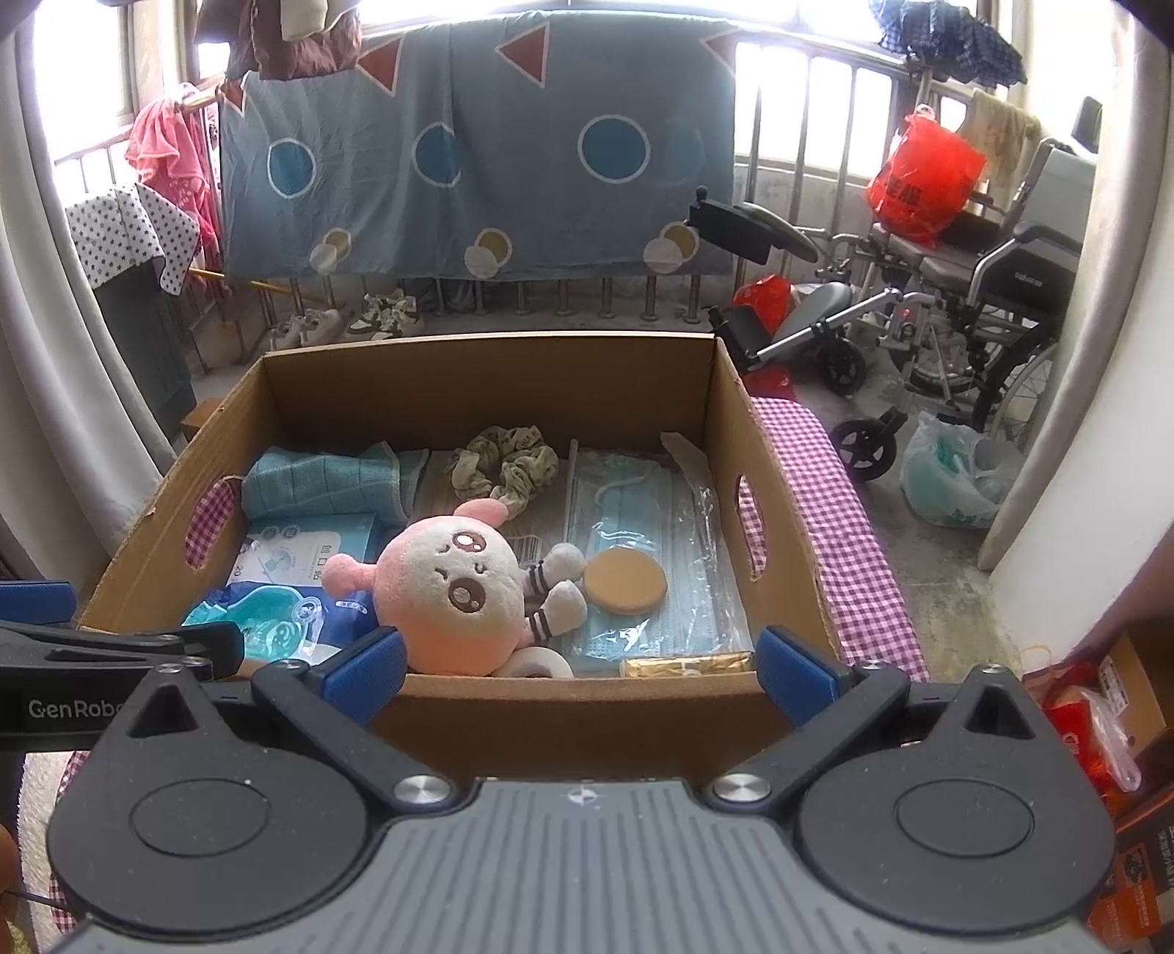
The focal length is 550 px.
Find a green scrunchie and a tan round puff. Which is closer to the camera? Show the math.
Green scrunchie: pixel (503, 467), depth ≈ 37.5 cm
Tan round puff: pixel (626, 580), depth ≈ 33.6 cm
Depths: 33.6 < 37.5
Closer: tan round puff
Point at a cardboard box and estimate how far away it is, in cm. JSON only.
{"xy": [485, 368], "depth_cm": 39.3}
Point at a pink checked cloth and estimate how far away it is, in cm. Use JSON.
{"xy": [844, 514], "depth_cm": 41.4}
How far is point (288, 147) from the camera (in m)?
1.315
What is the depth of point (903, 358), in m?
0.941
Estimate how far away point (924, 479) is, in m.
1.026
